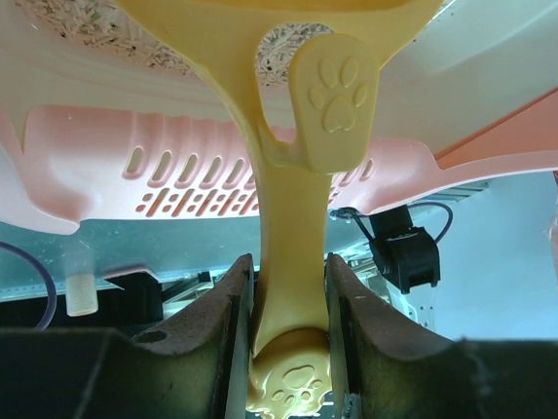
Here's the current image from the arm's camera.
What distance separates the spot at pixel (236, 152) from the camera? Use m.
It's about 0.178 m away.
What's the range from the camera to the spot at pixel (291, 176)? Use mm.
The spot at pixel (291, 176) sits about 105 mm away.
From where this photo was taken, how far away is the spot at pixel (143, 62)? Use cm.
22.5 cm or so.
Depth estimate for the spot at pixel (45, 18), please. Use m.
About 0.184 m.
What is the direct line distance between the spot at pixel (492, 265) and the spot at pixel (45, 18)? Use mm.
Around 822 mm, point to point.
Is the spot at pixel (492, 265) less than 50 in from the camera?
Yep.
